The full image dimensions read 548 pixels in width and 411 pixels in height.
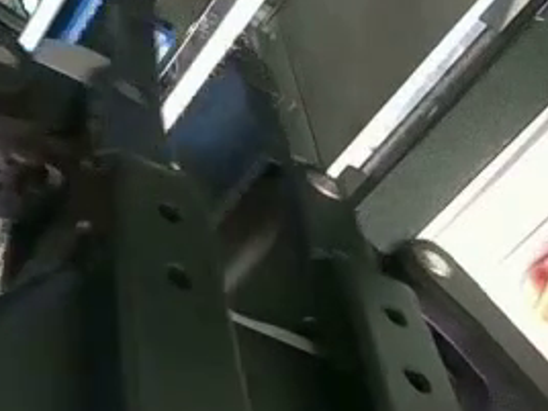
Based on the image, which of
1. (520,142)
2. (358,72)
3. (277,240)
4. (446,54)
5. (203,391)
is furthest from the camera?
(520,142)

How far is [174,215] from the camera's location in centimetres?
9.2

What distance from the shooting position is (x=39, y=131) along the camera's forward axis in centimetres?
10.4

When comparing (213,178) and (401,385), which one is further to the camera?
(213,178)

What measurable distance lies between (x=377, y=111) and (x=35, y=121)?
0.107m

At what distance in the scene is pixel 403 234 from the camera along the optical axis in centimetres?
20.9

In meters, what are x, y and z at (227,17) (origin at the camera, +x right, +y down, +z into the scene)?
(-0.011, -0.044, 0.188)

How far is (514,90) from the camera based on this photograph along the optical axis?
0.611ft

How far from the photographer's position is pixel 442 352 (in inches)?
4.67

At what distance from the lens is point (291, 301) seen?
4.31 inches

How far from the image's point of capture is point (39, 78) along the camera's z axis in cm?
10.5

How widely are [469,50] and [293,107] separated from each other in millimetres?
110

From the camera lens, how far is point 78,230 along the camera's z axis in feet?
0.303

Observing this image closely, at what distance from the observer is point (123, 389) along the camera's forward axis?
0.066 m

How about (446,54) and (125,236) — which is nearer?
(125,236)

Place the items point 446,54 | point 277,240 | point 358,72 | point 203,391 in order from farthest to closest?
point 358,72, point 446,54, point 277,240, point 203,391

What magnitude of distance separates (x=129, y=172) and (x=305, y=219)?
31 mm

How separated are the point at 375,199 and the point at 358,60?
0.078m

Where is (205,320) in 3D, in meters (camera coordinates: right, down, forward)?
(-0.007, 0.011, 0.079)

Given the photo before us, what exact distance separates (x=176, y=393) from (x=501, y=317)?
65mm

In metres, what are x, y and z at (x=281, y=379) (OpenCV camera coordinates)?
(0.000, 0.018, 0.089)

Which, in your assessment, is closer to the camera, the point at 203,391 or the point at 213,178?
the point at 203,391

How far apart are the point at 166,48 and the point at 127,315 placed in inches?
5.00
